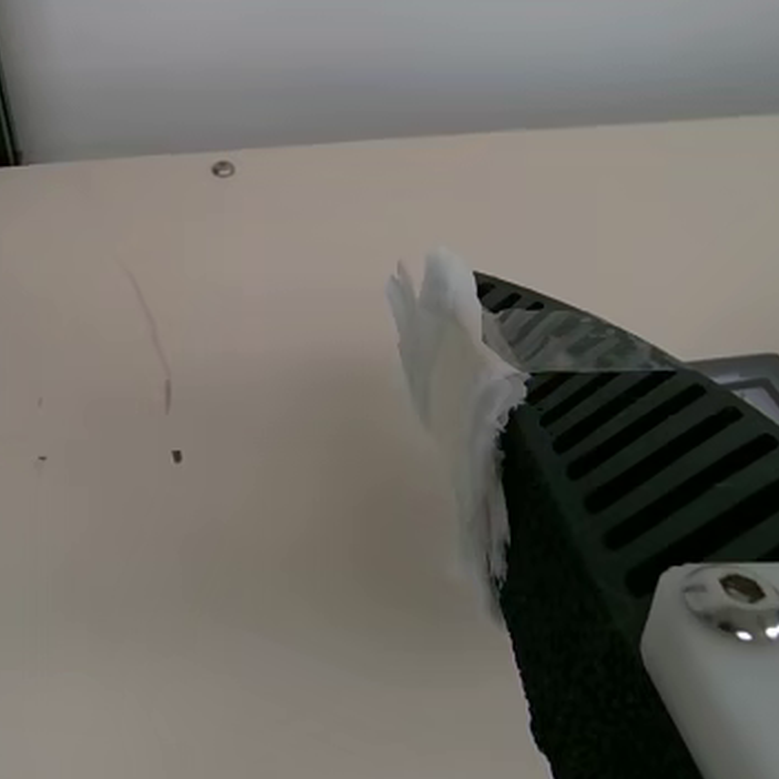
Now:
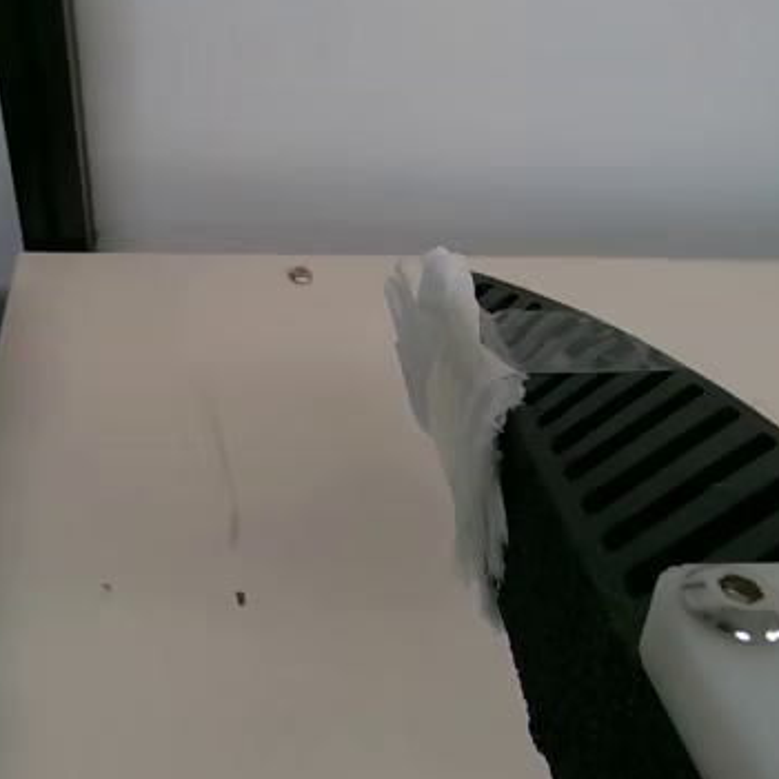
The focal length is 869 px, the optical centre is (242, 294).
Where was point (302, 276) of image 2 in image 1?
[228, 168]
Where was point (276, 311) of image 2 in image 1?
[200, 200]
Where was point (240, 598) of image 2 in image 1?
[177, 457]
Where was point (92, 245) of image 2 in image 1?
[14, 156]
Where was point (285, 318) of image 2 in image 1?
[209, 205]
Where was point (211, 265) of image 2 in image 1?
[133, 165]
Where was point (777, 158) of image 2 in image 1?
[681, 14]
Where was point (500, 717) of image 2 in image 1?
[441, 539]
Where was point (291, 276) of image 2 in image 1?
[217, 169]
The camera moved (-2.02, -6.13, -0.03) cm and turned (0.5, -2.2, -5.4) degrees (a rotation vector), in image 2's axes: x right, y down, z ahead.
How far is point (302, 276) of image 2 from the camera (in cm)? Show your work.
Match in image 1: (228, 168)
Lens distortion: small
Corrected for the turn = (228, 168) rotated by (-0.5, 2.2, 5.4) degrees = (273, 176)
Shift in y = 176 - 276 = -100 px
Pixels from centre = 176 - 294 = -118 px
Depth = (focal length * move down - pixels from centre * move ahead) / shift = (869 * (-6.13) - (-118) * (-0.03)) / (-100) = (-5326.97 - 3.54) / (-100) = -5330.51 / (-100) = 53.3 cm
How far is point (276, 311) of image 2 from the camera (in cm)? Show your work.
Match in image 1: (200, 200)
Lens distortion: small
Corrected for the turn = (200, 200) rotated by (-0.5, 2.2, 5.4) degrees = (242, 206)
Shift in y = 206 - 311 = -105 px
Pixels from centre = 206 - 294 = -88 px
Depth = (focal length * move down - pixels from centre * move ahead) / shift = (869 * (-6.13) - (-88) * (-0.03)) / (-105) = (-5326.97 - 2.64) / (-105) = -5329.61 / (-105) = 50.8 cm
